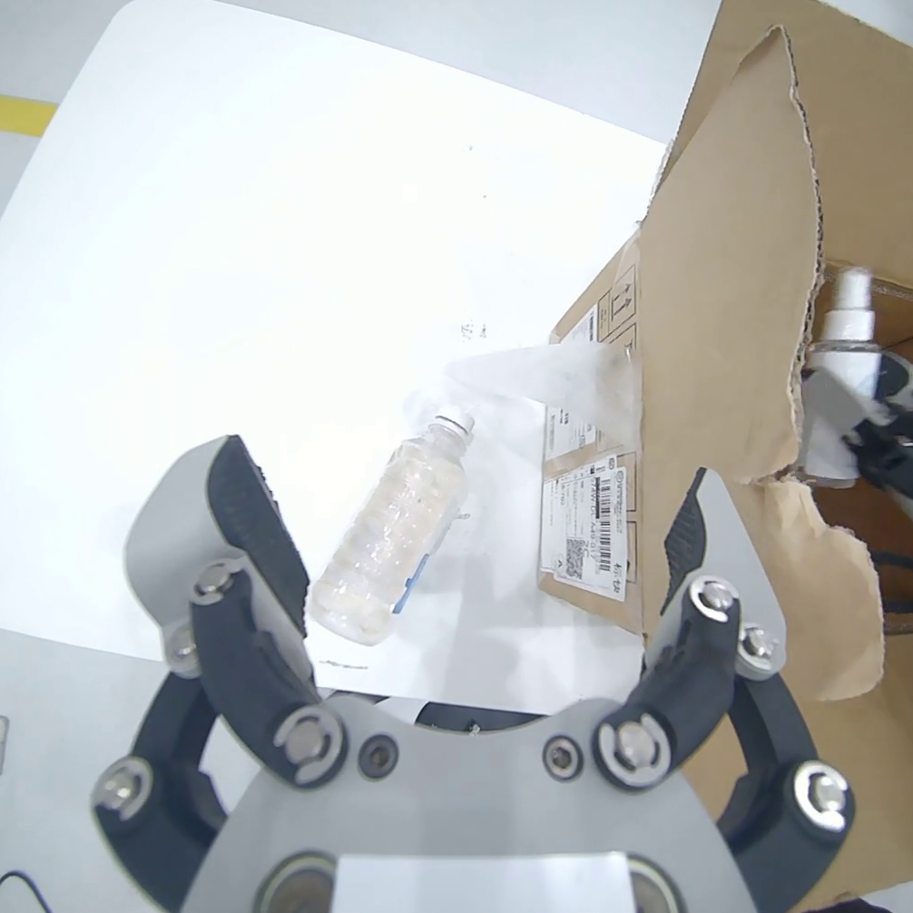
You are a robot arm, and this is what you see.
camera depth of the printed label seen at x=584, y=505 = 0.29 meters.
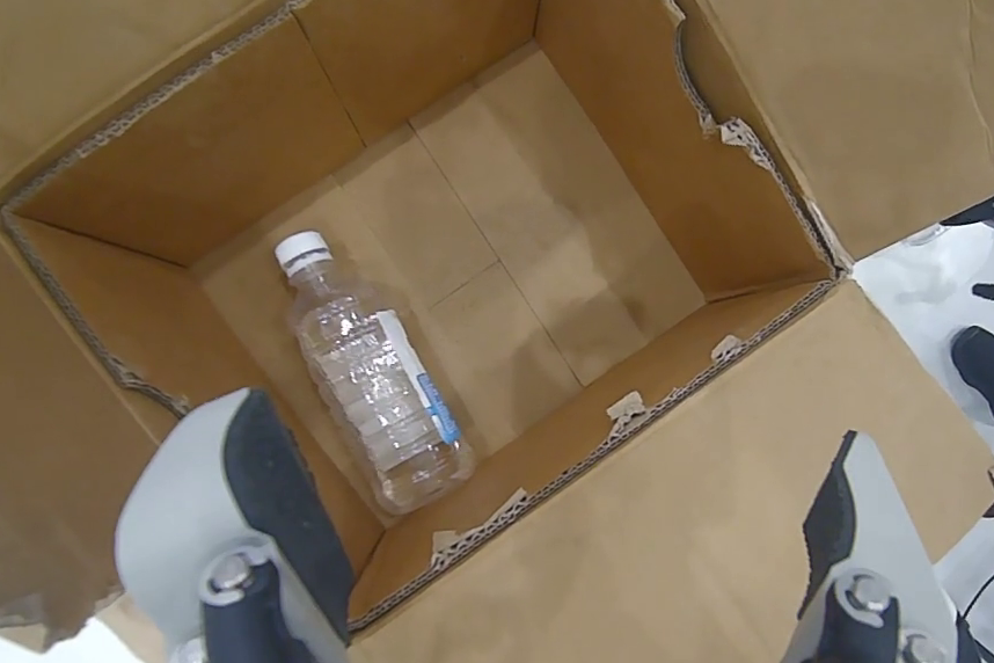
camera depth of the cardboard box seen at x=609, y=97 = 0.34 meters.
